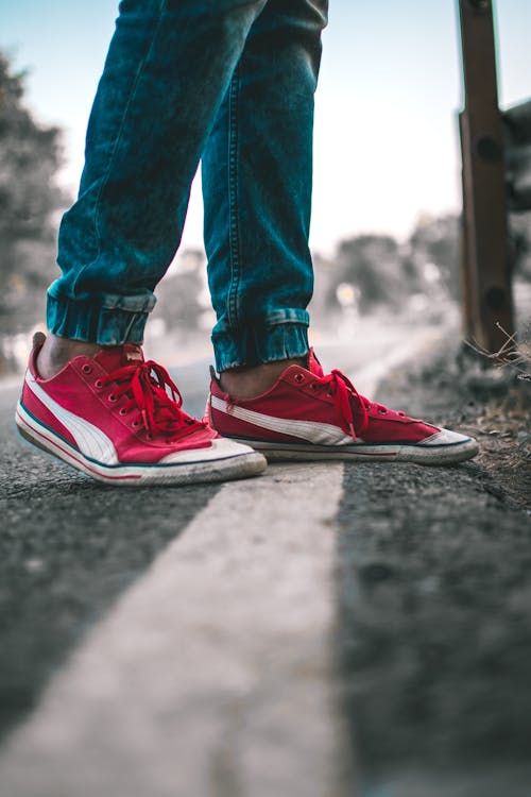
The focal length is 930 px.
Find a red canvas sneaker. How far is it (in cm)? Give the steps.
Position in the image: (330, 422)
Edge pixels: (207, 403), (477, 447)
Apparent span = sqrt((477 - 207)**2 + (447 - 403)**2) = 274 px
True span ~ 29.1 cm
Distance = focal length * true span / apparent span = 930 * 29.1 / 274 = 98.8 cm
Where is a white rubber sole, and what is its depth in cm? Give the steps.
Position in the image: (366, 452)
Edge pixels: (230, 439), (477, 452)
Apparent span = sqrt((477 - 230)**2 + (452 - 439)**2) = 247 px
True span ~ 25.9 cm
Distance = focal length * true span / apparent span = 930 * 25.9 / 247 = 97.5 cm
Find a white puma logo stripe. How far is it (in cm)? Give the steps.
Position in the image: (287, 425)
Edge pixels: (211, 405), (352, 442)
Apparent span = sqrt((352 - 211)**2 + (442 - 405)**2) = 146 px
True span ~ 15.4 cm
Distance = focal length * true span / apparent span = 930 * 15.4 / 146 = 98.1 cm
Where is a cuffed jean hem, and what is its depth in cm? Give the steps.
Position in the image: (100, 318)
Edge pixels: (47, 318), (147, 319)
Apparent span = sqrt((147 - 47)**2 + (319 - 318)**2) = 100 px
True span ~ 9.7 cm
Distance = focal length * true span / apparent span = 930 * 9.7 / 100 = 90.2 cm
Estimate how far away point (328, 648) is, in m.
0.581
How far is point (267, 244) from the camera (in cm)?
99.2
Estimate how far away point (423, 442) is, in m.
0.970
